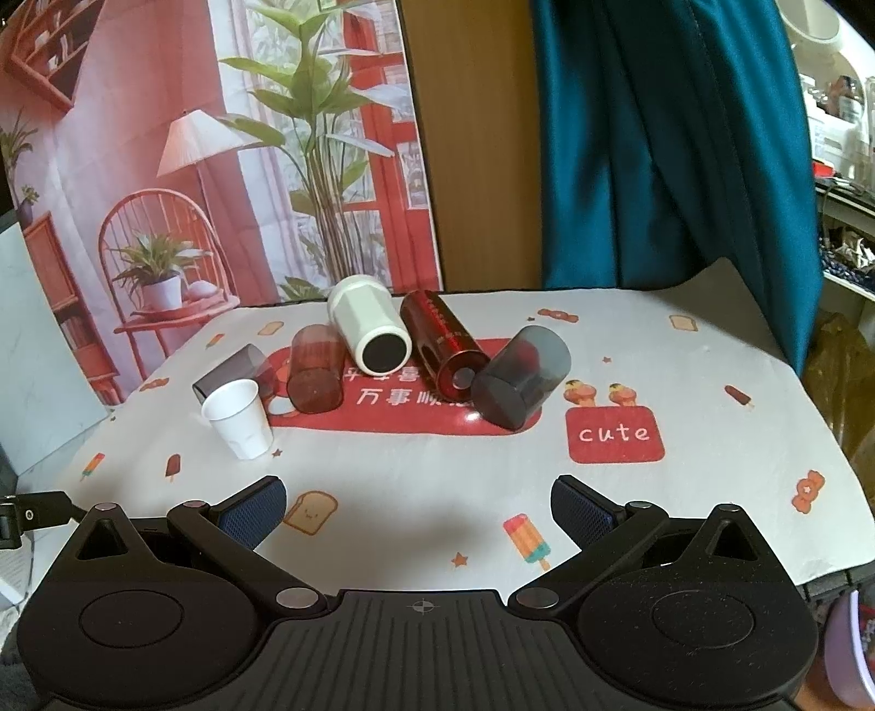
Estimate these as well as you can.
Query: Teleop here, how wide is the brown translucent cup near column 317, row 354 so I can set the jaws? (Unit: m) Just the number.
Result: 0.060
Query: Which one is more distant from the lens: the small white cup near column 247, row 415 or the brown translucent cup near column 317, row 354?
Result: brown translucent cup
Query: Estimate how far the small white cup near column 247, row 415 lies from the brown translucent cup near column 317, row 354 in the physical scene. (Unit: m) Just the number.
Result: 0.111
